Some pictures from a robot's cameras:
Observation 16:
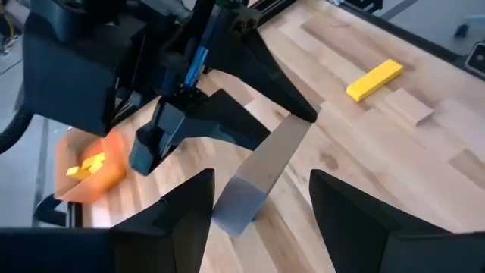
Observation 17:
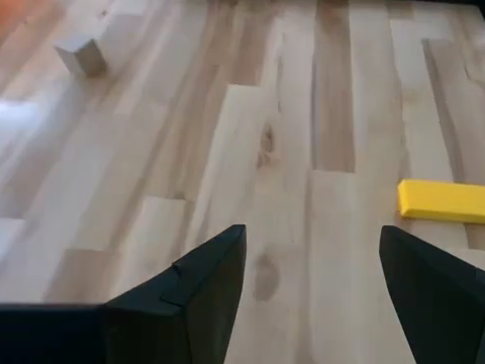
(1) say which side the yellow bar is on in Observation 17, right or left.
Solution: right
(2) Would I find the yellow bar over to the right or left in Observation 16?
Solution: right
